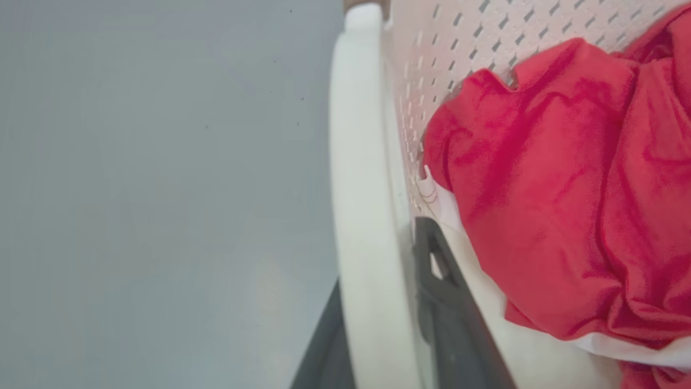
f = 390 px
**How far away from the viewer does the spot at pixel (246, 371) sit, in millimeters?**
Around 217 mm.

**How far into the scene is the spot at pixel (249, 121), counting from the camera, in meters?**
Around 0.243 m.

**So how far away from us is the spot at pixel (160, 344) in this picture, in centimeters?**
Around 22.8 cm.

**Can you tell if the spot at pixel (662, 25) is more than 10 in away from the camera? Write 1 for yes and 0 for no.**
0

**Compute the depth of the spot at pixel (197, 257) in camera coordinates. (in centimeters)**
Around 23.3 cm.

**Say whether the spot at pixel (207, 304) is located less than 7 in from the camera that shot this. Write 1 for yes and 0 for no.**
0

